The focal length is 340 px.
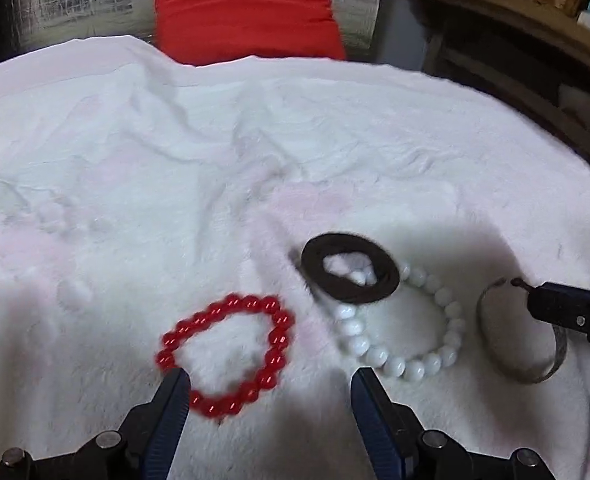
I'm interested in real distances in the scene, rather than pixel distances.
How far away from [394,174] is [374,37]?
905mm

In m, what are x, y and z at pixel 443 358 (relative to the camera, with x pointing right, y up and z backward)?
(0.069, -0.052, -0.137)

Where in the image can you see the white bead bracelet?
(406, 334)

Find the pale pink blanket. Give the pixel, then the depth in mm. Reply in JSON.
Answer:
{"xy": [159, 158], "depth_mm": 225}

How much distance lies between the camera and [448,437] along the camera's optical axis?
6.7 centimetres

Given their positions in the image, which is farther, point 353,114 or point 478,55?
point 478,55

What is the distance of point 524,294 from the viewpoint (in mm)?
173

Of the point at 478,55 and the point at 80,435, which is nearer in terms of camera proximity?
the point at 80,435

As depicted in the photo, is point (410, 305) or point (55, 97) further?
point (55, 97)

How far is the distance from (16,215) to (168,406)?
0.19m

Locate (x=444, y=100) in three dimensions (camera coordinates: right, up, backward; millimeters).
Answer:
(221, 211, -435)

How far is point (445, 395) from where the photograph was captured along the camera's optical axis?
0.13 metres

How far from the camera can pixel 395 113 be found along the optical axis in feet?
1.12

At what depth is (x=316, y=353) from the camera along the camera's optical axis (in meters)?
0.14

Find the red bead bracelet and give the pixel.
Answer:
(230, 356)

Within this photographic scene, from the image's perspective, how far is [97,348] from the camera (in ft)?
0.42

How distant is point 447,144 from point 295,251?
22.2 centimetres

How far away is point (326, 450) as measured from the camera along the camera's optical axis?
107mm

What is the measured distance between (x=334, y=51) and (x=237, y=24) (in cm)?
21.9

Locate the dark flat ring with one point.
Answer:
[348,268]

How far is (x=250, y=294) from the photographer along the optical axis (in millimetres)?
153
